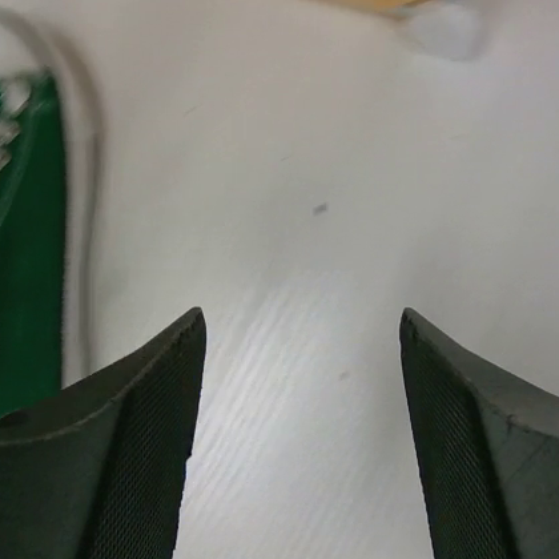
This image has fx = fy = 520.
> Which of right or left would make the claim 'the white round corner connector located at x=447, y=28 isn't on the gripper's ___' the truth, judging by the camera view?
left
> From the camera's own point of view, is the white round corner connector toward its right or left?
right
